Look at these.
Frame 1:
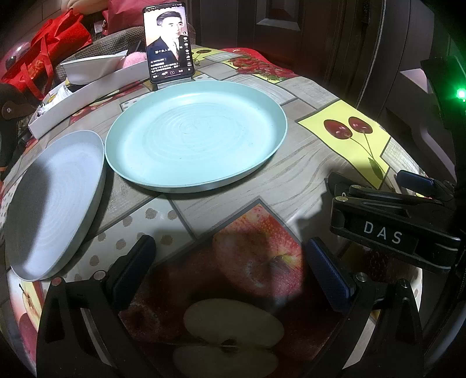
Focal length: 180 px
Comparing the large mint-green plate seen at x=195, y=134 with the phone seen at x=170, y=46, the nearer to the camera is the large mint-green plate.
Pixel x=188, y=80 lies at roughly 0.24 meters from the camera.
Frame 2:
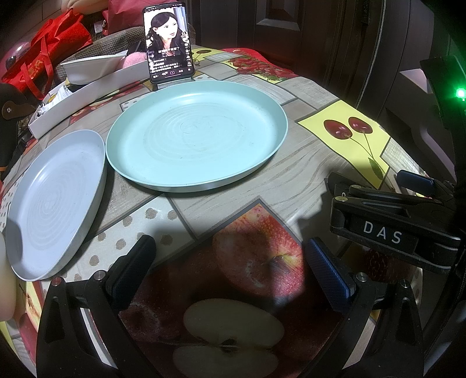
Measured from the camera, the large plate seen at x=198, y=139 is 0.17 meters away.
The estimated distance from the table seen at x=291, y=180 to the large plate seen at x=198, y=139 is 0.09 meters.
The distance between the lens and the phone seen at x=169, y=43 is 0.20 meters.
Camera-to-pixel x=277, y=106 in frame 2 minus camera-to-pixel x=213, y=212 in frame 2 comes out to 0.04 meters.
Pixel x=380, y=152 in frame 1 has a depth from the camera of 0.16 meters.
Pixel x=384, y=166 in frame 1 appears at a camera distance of 0.15 meters.
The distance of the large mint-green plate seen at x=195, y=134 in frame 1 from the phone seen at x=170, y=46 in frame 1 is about 0.19 meters.
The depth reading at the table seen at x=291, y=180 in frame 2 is 0.14 meters.
